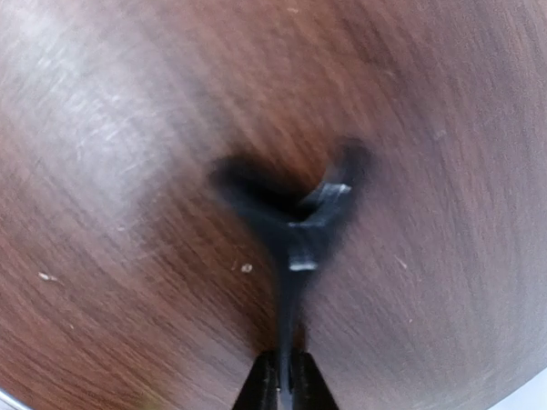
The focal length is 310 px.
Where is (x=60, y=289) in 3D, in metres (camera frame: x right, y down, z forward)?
(-0.060, 0.024, 0.071)

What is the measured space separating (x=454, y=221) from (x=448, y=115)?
3.0 centimetres

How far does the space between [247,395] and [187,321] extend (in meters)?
0.026

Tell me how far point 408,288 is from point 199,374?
0.074 m

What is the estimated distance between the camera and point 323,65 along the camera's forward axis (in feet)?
0.175

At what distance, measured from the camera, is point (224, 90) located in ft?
0.176

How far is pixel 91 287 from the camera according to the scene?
0.071 meters

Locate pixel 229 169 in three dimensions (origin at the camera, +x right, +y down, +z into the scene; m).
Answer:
(-0.009, -0.007, 0.061)

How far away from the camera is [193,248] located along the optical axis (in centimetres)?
6.9

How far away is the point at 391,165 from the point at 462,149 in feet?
0.067

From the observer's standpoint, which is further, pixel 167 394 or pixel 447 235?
pixel 167 394

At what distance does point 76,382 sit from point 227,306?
0.271 feet

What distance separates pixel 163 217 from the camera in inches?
2.53

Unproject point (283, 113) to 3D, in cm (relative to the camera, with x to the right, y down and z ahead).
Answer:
(0.2, -1.7, 5.7)

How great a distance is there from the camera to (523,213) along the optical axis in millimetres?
78

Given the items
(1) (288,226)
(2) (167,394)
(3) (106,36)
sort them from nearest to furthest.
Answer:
1. (3) (106,36)
2. (1) (288,226)
3. (2) (167,394)

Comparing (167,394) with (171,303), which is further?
(167,394)

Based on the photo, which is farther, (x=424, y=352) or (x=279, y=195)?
(x=424, y=352)

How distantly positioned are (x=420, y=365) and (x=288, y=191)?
0.344 feet

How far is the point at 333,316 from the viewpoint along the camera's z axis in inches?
3.36

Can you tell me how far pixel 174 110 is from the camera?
54mm

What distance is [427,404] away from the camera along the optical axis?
13.8cm

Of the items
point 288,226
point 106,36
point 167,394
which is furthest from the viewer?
point 167,394
